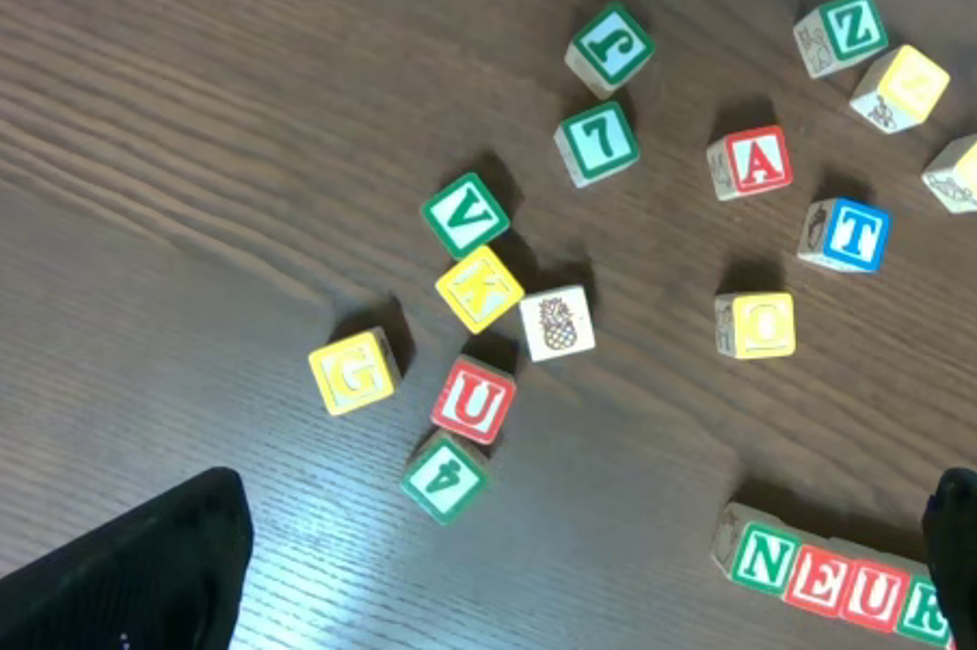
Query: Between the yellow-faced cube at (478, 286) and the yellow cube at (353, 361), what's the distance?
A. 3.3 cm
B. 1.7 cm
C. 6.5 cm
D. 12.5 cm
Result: C
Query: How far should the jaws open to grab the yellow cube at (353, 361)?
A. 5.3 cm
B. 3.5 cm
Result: B
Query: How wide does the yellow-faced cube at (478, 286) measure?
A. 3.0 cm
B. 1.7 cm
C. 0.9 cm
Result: A
